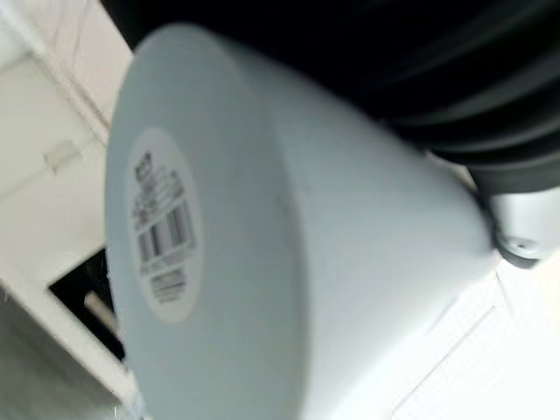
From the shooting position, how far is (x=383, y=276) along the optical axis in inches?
2.48

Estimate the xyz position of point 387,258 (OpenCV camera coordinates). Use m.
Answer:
(0.023, 0.008, 0.063)

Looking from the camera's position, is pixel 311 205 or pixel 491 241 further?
pixel 491 241

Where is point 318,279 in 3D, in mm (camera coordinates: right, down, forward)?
(7, 11, 54)

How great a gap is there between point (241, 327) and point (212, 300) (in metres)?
0.010

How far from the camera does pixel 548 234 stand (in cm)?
8.2

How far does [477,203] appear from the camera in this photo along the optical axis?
0.084 meters

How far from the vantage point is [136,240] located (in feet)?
0.280

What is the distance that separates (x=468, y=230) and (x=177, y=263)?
0.277 feet

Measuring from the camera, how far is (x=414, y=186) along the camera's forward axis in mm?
70

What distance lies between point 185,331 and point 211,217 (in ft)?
0.110

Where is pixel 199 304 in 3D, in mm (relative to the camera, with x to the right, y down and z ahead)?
(-21, 20, 68)

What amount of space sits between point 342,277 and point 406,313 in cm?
2.5

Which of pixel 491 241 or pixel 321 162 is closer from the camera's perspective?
pixel 321 162

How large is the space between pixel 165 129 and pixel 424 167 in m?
0.067

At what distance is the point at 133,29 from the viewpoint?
0.063m

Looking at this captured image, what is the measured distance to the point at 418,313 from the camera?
0.071 m

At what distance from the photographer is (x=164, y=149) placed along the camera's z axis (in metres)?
0.069

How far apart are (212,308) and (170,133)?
43 millimetres

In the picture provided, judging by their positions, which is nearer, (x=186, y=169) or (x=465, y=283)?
(x=186, y=169)

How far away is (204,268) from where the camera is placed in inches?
2.60
